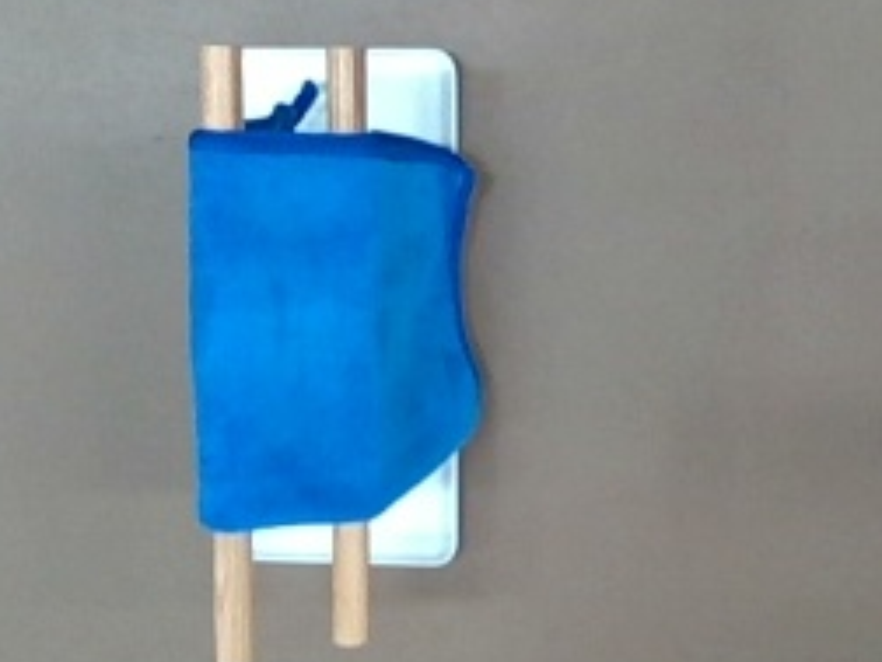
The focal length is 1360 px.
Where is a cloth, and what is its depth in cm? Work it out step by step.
Position in the image: (334, 376)
Edges: (331, 134), (338, 519)
Size in the image = √((338 − 331)² + (519 − 134)²) = 385 px
Physical size ≈ 15.1 cm
Depth = focal length × physical size ÷ size in the image = 1360 × 15.1 ÷ 385 = 53.3 cm
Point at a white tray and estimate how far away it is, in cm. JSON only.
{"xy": [414, 78], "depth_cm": 61.6}
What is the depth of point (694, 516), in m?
0.643
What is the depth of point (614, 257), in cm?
62.9
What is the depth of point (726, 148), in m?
0.620
